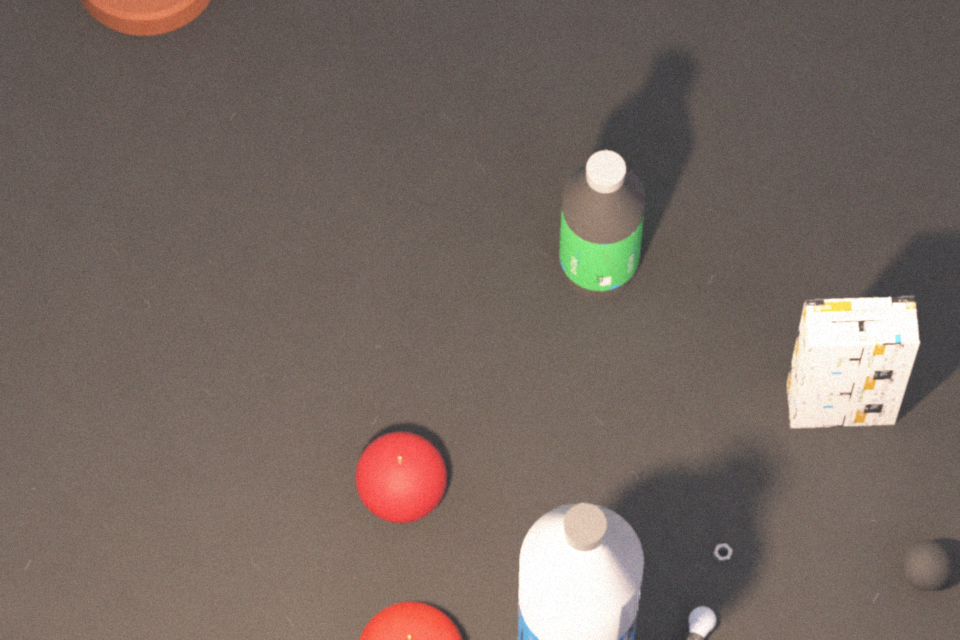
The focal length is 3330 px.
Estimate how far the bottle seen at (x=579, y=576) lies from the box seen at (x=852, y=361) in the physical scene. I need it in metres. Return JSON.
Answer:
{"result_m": 0.33}
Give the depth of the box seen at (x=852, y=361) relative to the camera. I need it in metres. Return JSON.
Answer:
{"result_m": 2.53}
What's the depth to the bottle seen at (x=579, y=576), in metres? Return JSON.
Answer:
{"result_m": 2.32}
